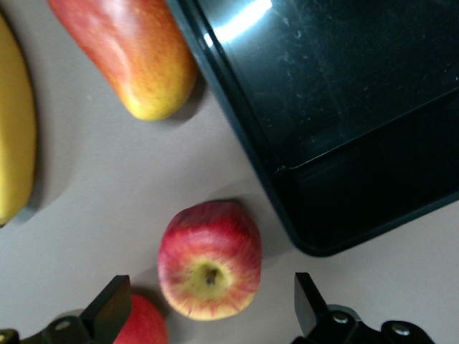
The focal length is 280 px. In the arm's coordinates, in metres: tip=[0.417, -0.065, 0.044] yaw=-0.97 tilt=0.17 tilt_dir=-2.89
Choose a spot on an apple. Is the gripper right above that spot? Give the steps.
Apple: pixel (209, 268)
Where the gripper would land: (214, 280)
Gap right in the picture ≈ -0.003 m
Gap up in the picture ≈ 0.008 m
Picture right, in the arm's axes = (cos(yaw), sin(yaw)) = (cos(-0.97), sin(-0.97)) = (0.565, -0.825)
Picture up, in the arm's axes = (-sin(yaw), cos(yaw)) = (0.825, 0.565)
Move = gap right × picture right + gap up × picture up = -0.003 × (0.565, -0.825) + 0.008 × (0.825, 0.565) = (0.005, 0.007) m
New position = tip + move = (0.417, -0.065) + (0.005, 0.007) = (0.422, -0.058) m
Distance to move = √(0.005² + 0.007²) = 0.009 m
Lined up (within 0.02 m)? 0.009 < 0.02, so yes
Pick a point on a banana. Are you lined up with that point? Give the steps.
Banana: pixel (15, 121)
Where the gripper would land: (214, 280)
Gap right in the picture ≈ -0.134 m
Gap up in the picture ≈ 0.093 m
Picture right, in the arm's axes = (cos(yaw), sin(yaw)) = (cos(-0.97), sin(-0.97)) = (0.565, -0.825)
Picture up, in the arm's axes = (-sin(yaw), cos(yaw)) = (0.825, 0.565)
Move = gap right × picture right + gap up × picture up = -0.134 × (0.565, -0.825) + 0.093 × (0.825, 0.565) = (0.001, 0.163) m
New position = tip + move = (0.417, -0.065) + (0.001, 0.163) = (0.418, 0.098) m
Distance to move = √(0.001² + 0.163²) = 0.163 m
Lined up (within 0.02 m)? 0.163 ≥ 0.02, so no
